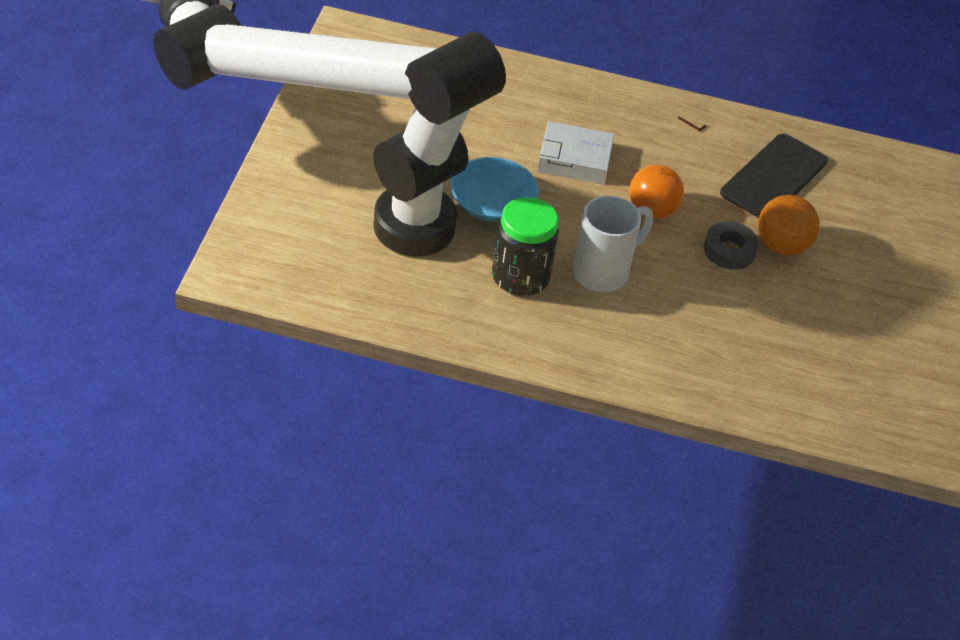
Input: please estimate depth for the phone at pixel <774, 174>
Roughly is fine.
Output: 2.3 metres.
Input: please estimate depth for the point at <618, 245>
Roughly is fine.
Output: 2.1 metres.
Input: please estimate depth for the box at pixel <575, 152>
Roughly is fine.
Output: 2.3 metres.
